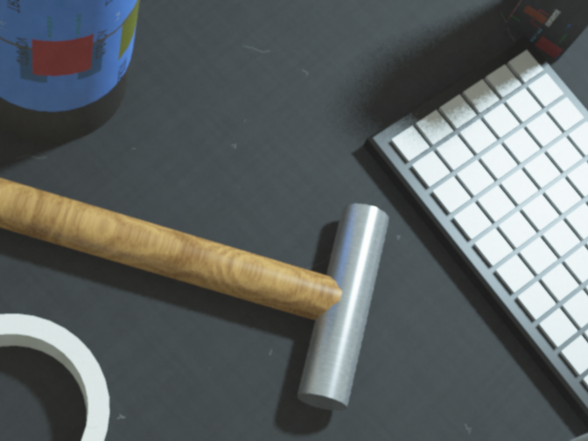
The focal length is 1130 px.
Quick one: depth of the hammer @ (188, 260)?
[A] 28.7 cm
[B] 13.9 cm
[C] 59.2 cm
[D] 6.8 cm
C
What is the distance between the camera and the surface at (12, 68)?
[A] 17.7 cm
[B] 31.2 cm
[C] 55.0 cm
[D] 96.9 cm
C
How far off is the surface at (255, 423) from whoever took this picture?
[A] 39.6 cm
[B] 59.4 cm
B
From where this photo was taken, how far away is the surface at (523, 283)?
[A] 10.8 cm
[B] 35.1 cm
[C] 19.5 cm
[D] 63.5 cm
D
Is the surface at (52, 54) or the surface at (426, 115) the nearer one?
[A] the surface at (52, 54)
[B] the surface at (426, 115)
A
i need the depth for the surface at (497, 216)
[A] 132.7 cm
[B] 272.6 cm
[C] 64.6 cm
C
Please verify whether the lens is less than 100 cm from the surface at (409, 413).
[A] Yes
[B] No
A
